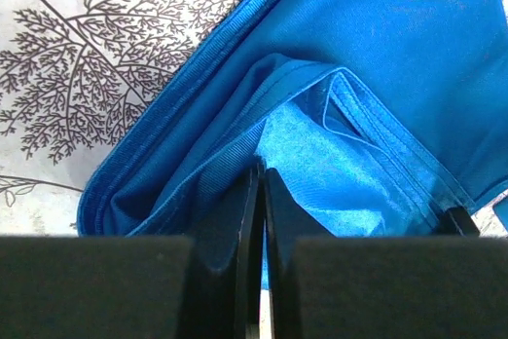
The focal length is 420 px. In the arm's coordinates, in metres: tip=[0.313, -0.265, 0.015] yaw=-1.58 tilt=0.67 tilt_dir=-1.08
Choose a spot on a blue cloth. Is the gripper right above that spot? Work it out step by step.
Blue cloth: pixel (351, 81)
Going straight down, the gripper lands at: (252, 164)
Gap right in the picture ≈ 0.040 m
Gap up in the picture ≈ 0.025 m
Picture right, in the arm's axes = (cos(yaw), sin(yaw)) = (cos(-1.58), sin(-1.58)) = (-0.009, -1.000)
Picture up, in the arm's axes = (-sin(yaw), cos(yaw)) = (1.000, -0.009)
Move = gap right × picture right + gap up × picture up = 0.040 × (-0.009, -1.000) + 0.025 × (1.000, -0.009) = (0.025, -0.040) m
New position = tip + move = (0.313, -0.265) + (0.025, -0.040) = (0.338, -0.305) m
Length of the move = √(0.025² + (-0.040)²) = 0.047 m
Lined up (within 0.02 m)? 0.047 ≥ 0.02, so no
